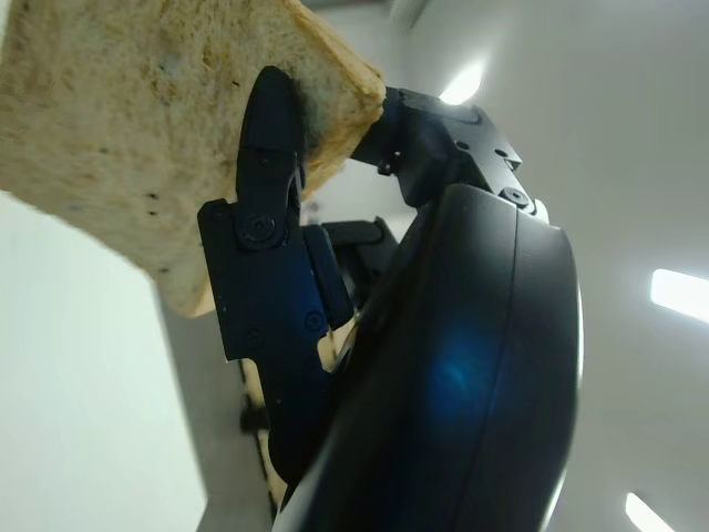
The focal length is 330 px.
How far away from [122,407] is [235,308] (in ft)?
1.573

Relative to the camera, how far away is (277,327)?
74mm

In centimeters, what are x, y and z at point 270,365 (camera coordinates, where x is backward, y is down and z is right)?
(-7.3, 2.2, -1.6)

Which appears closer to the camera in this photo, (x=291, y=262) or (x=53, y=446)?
(x=291, y=262)

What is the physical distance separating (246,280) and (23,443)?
0.374 meters

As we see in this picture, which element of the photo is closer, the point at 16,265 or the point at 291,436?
the point at 291,436

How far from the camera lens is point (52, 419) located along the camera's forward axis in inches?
12.76

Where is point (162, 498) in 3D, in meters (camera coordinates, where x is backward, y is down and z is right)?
(-0.494, 0.353, -0.273)

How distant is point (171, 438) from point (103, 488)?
0.157 metres

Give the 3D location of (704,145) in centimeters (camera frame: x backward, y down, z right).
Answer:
(-171.4, -62.3, 191.9)

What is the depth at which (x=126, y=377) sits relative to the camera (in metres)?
0.449

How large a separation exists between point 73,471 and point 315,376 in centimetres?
43.2

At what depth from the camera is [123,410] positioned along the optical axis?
0.434 metres

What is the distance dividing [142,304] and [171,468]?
268 mm

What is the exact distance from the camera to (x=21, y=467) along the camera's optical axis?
0.281 m

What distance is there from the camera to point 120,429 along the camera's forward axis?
1.386ft

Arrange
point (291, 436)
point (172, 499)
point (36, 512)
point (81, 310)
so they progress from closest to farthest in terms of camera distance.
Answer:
point (291, 436) → point (36, 512) → point (81, 310) → point (172, 499)

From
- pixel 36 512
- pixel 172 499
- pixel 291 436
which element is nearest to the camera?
pixel 291 436

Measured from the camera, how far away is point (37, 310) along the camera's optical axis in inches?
12.62

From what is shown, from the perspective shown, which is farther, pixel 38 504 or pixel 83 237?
pixel 83 237

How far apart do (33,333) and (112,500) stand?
0.764 ft

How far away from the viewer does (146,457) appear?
1.544 feet

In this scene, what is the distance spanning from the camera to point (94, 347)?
397 mm
